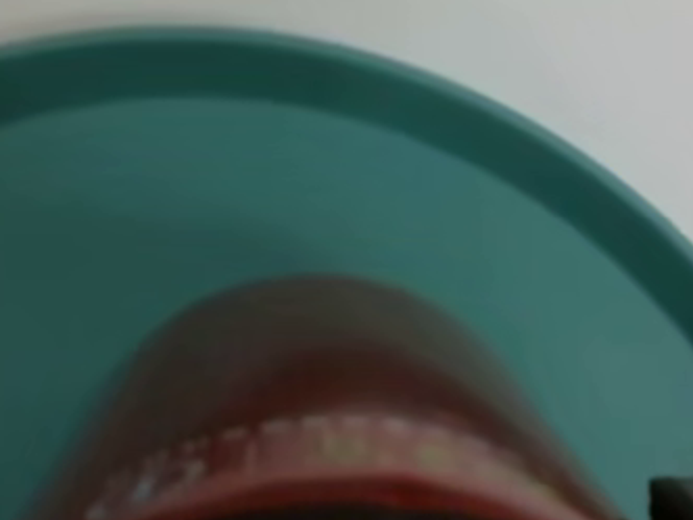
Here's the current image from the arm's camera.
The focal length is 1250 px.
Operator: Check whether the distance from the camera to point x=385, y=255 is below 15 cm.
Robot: nope
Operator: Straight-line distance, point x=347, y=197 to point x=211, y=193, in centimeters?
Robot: 2.1
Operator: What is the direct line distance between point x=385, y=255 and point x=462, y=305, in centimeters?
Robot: 1.4
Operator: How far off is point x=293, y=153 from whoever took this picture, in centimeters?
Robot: 19.5
